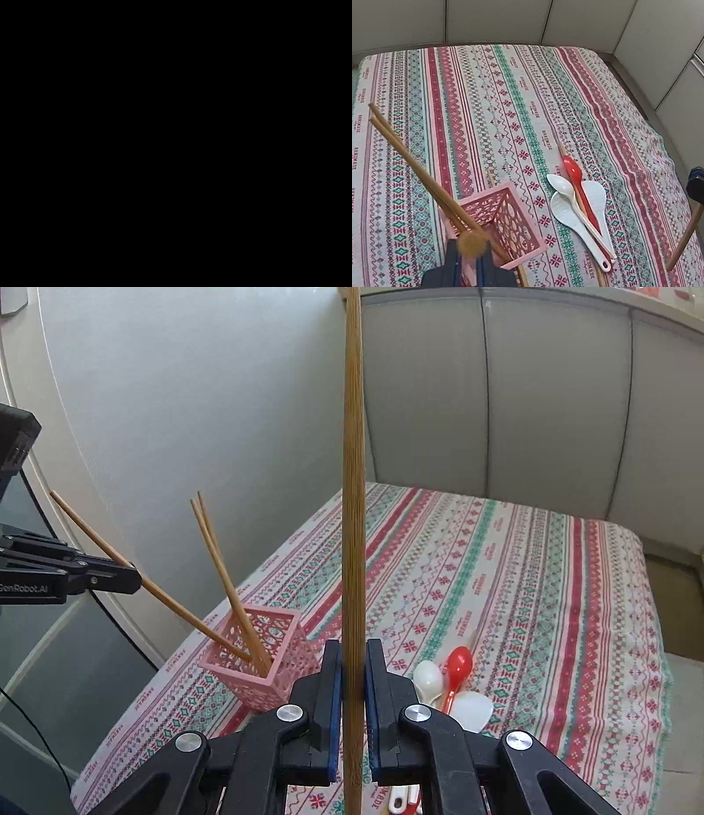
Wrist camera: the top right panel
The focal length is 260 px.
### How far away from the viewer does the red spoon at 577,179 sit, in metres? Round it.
The camera is 0.40 m from the red spoon at 577,179.

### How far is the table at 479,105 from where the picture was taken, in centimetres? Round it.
It's 46 cm away.

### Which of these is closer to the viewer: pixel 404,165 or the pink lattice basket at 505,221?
The pink lattice basket at 505,221 sits closer.

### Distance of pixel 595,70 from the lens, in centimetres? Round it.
Depth: 64 cm.

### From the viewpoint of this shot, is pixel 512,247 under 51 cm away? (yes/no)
yes

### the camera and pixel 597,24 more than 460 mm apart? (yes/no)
yes

